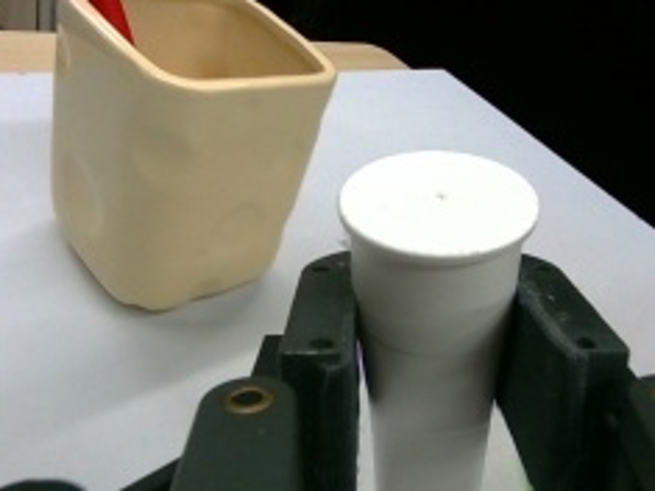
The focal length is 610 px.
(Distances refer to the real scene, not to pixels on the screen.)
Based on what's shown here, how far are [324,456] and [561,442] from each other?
0.031 meters

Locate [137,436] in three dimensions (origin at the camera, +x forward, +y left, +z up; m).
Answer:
(0.221, 0.068, -0.069)

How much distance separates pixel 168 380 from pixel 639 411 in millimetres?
206

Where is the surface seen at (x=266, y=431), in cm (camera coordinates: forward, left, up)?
(6.5, 0.6, -2.0)

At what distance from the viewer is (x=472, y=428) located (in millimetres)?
97

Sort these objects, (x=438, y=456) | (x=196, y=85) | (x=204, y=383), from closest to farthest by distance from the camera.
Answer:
(x=438, y=456)
(x=196, y=85)
(x=204, y=383)

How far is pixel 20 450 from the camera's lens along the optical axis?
0.206 metres

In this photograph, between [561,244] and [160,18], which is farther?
[561,244]

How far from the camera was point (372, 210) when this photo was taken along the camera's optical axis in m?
0.083

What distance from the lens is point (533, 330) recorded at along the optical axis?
81 millimetres

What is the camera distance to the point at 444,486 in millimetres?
108

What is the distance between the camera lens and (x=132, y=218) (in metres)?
0.226

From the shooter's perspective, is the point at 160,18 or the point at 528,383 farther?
the point at 160,18

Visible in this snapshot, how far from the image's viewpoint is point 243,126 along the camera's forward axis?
0.703ft

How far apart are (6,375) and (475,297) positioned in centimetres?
20.3

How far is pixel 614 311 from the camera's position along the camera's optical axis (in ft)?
1.228

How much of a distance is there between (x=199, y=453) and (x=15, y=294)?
222mm

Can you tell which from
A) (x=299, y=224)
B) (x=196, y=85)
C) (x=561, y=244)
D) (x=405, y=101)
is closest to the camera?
(x=196, y=85)

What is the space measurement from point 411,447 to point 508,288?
34mm

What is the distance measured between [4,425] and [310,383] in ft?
0.583

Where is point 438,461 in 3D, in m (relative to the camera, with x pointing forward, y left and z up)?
(0.102, -0.019, -0.037)

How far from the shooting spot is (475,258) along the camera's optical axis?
7.5cm

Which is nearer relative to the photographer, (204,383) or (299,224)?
(204,383)
